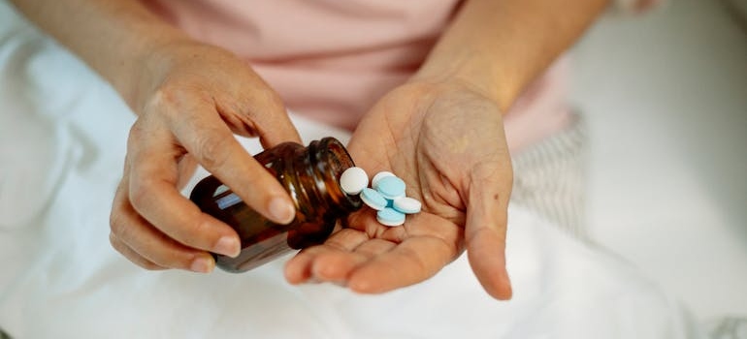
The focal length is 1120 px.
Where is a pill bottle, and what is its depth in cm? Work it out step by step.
Location: (305, 192)
Opposite edges: (213, 254), (351, 163)
Apparent size = √((351 - 213)² + (254 - 163)²) = 165 px
Physical size ≈ 8.2 cm
Distance from the camera = focal length · physical size / apparent size = 1120 · 8.2 / 165 = 55.7 cm
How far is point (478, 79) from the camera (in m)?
0.681
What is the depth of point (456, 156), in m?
0.591
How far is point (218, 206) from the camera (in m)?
0.561
